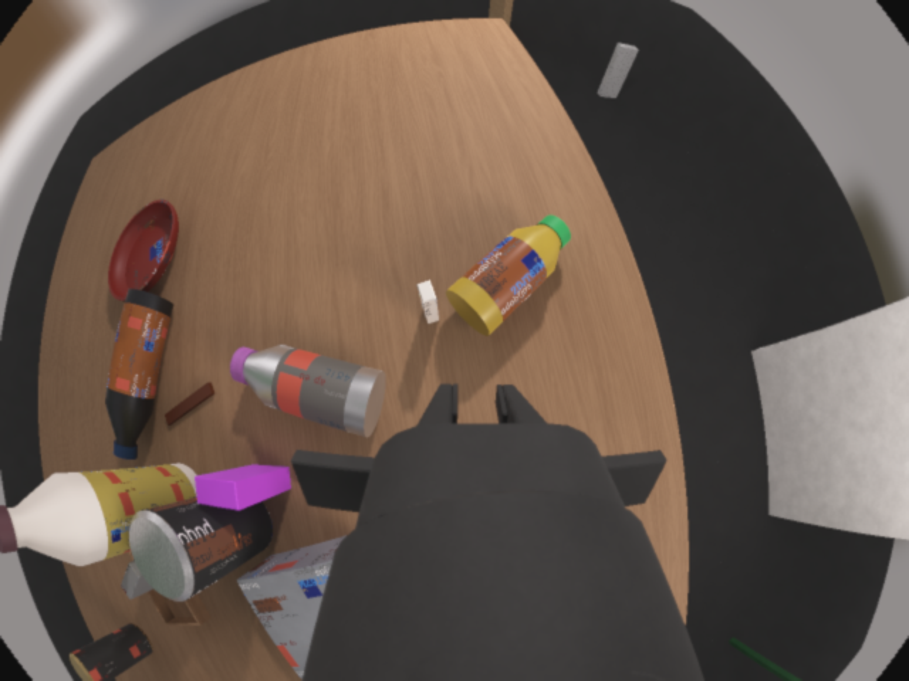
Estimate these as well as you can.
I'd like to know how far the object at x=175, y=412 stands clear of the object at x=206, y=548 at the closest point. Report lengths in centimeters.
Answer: about 8.7 cm
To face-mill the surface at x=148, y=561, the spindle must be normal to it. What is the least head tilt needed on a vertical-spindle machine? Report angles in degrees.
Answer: about 0°
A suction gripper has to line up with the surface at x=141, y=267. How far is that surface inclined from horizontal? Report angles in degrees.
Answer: about 0°
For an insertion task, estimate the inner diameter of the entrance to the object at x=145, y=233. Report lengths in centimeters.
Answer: about 12.9 cm
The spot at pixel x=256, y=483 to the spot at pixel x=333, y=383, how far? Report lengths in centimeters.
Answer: about 9.6 cm
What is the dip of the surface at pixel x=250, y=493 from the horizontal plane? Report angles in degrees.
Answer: about 90°
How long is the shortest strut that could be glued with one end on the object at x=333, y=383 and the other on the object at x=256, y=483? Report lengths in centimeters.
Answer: about 4.9 cm
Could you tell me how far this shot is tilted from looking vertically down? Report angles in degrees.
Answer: about 12°
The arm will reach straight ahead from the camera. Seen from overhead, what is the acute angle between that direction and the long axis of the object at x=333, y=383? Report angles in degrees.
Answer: about 80°
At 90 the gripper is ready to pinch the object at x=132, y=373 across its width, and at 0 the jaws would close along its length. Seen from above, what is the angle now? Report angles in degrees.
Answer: about 84°
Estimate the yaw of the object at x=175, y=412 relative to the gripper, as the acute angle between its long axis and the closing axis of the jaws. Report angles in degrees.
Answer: about 32°
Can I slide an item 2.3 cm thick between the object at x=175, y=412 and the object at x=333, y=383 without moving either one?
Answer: yes
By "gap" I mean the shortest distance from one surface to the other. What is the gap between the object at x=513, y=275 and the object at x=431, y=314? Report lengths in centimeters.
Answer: about 1.1 cm
